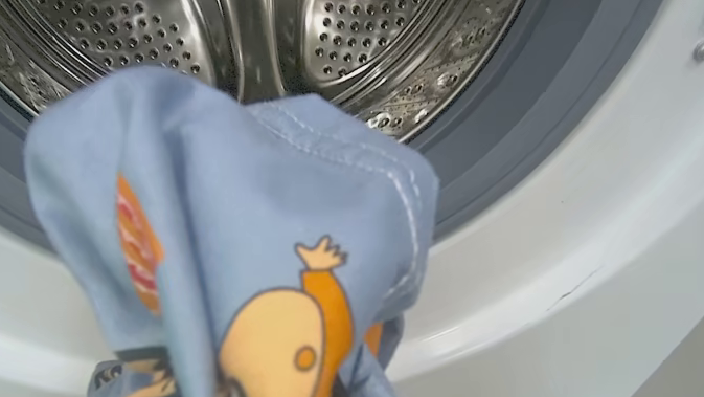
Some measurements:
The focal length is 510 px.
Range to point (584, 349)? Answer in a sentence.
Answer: From the lens, point (584, 349) is about 0.335 meters away.
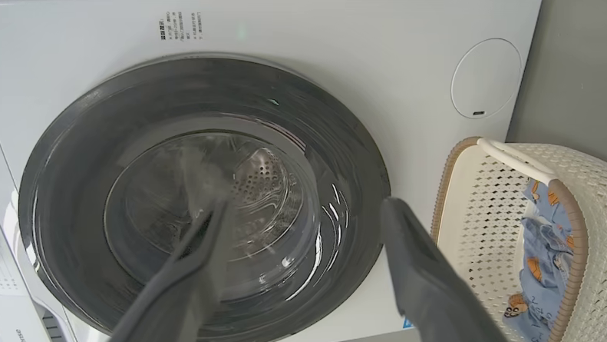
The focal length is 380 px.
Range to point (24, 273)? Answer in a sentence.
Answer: From the lens, point (24, 273) is about 0.518 meters away.
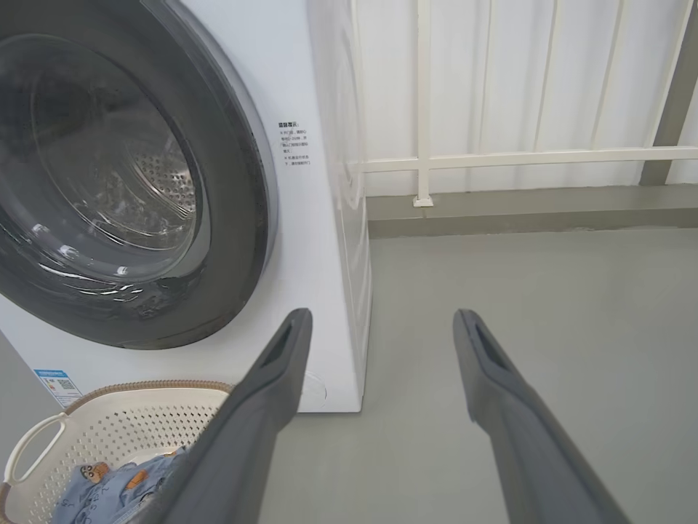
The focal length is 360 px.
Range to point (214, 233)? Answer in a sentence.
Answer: From the lens, point (214, 233) is about 0.427 meters away.
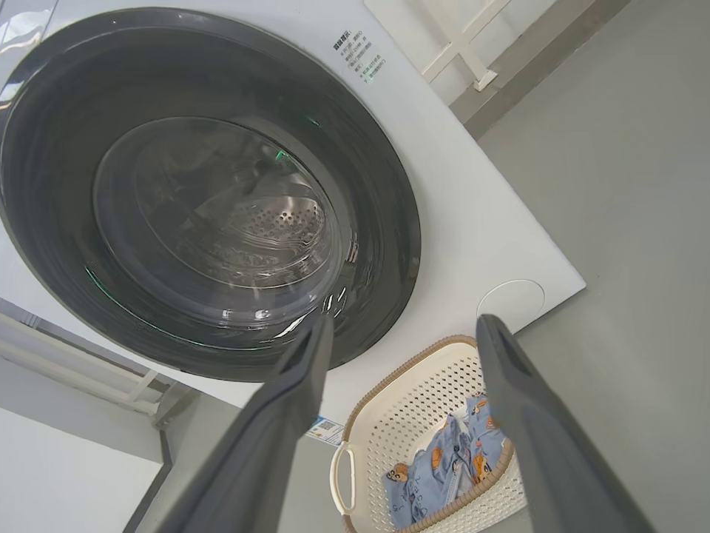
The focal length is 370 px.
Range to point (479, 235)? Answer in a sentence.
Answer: From the lens, point (479, 235) is about 0.461 meters away.
